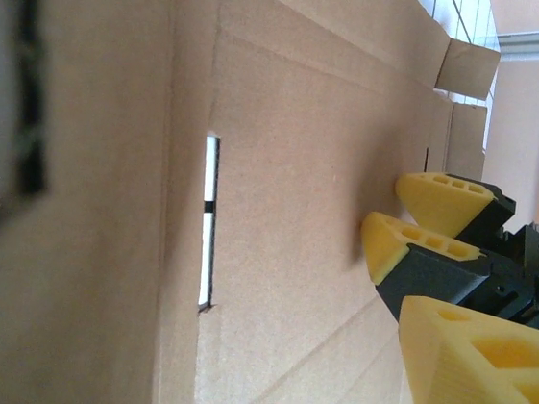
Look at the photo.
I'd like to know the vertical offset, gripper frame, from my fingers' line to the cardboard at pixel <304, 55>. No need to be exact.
up by 46 millimetres
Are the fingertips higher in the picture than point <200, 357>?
yes
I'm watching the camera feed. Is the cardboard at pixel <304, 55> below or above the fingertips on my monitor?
above
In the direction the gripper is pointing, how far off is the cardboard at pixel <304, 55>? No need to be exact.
98 millimetres
